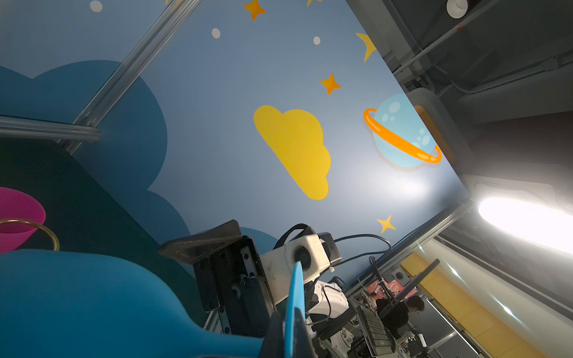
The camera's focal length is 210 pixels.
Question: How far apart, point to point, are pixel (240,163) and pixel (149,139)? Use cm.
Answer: 30.7

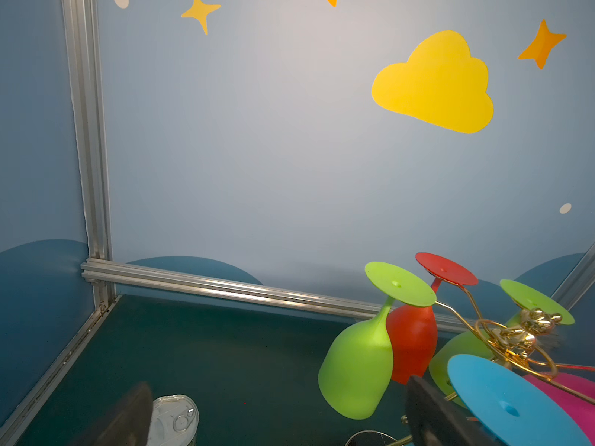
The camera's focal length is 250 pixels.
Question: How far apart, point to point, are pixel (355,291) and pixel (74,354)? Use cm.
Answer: 60.0

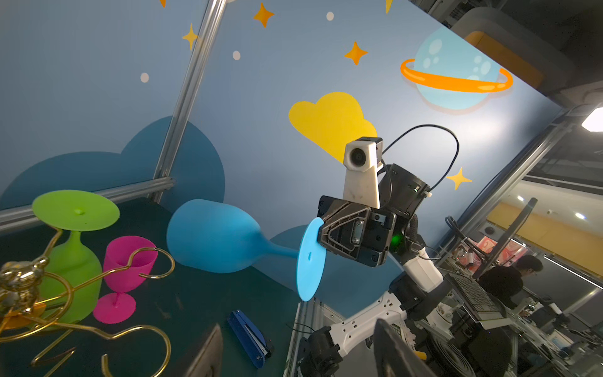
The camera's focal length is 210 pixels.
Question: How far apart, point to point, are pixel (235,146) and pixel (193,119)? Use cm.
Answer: 17.2

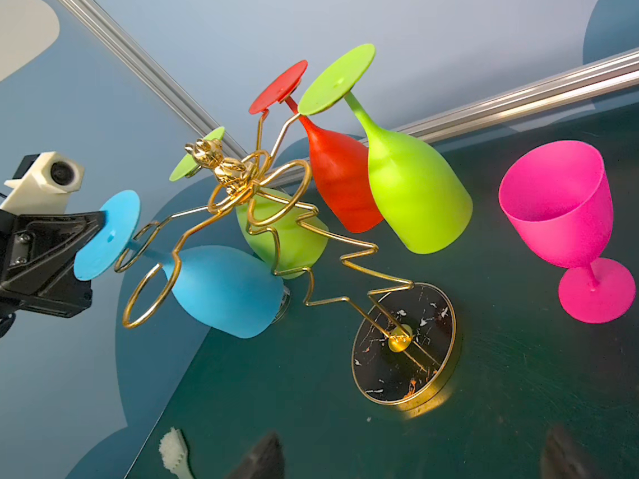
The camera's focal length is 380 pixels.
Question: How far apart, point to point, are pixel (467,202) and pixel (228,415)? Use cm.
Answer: 52.2

